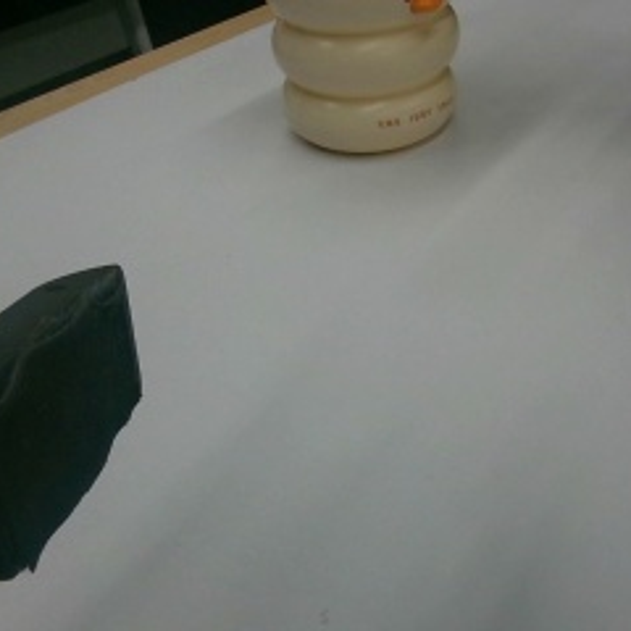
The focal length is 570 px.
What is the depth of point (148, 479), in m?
0.18
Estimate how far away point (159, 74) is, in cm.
44.5
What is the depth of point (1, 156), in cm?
36.1
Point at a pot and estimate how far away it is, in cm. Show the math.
Position in the image: (369, 85)
Edge pixels: (285, 77), (453, 77)
Size in pixels = 453 - 285 = 168 px
Actual size ≈ 9.3 cm
Depth = focal length · actual size / size in pixels = 570 · 9.3 / 168 = 31.6 cm
